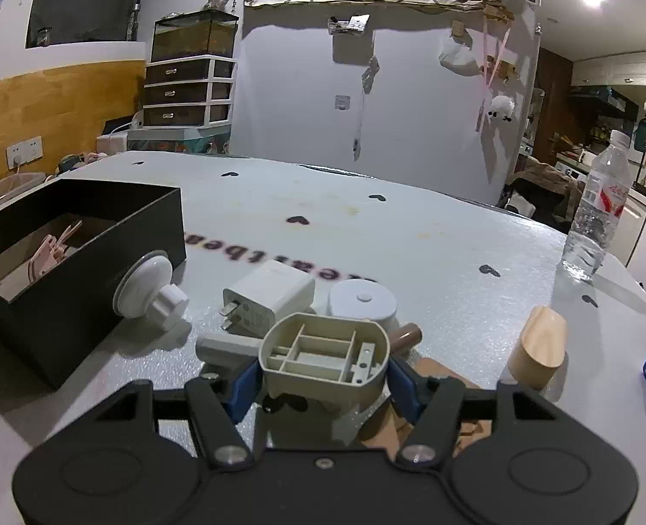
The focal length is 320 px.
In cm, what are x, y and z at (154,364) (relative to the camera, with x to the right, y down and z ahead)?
(-10.5, 6.2, 17.2)

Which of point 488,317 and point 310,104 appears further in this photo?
point 310,104

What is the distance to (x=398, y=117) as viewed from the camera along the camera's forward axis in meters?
1.06

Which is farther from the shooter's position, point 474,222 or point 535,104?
point 535,104

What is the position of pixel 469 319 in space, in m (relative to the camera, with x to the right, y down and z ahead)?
(0.125, 0.047, 0.250)

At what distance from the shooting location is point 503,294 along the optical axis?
0.29 m

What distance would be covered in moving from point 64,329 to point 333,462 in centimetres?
18.1

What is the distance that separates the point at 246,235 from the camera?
336 mm

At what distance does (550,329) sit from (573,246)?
24.5 centimetres

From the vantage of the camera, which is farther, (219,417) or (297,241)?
(297,241)

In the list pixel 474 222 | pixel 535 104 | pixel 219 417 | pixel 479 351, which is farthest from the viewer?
pixel 535 104

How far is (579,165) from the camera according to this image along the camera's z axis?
1929 millimetres

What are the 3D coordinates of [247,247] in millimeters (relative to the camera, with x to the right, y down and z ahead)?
(-76, -15, 314)

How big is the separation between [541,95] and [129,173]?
350.5cm

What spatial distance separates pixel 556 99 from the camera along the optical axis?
227.1 centimetres

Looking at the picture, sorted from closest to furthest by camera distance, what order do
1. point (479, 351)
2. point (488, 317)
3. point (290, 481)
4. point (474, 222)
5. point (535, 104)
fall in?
point (290, 481) → point (479, 351) → point (488, 317) → point (474, 222) → point (535, 104)

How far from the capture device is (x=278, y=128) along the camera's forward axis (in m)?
1.21

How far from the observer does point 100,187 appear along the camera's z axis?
0.27 m

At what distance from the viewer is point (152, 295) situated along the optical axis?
187 mm

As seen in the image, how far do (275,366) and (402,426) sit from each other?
0.226 feet

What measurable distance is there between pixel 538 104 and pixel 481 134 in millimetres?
2447

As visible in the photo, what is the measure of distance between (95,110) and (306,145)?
96.8 cm

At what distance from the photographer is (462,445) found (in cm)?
12.4
